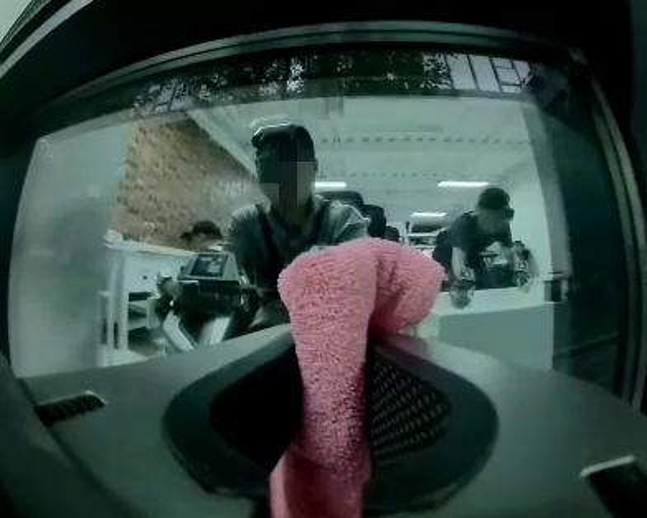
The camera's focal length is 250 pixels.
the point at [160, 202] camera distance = 230.5 cm
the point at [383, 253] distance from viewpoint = 9.2 cm
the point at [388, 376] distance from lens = 8.3 cm
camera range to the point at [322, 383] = 8.8 cm
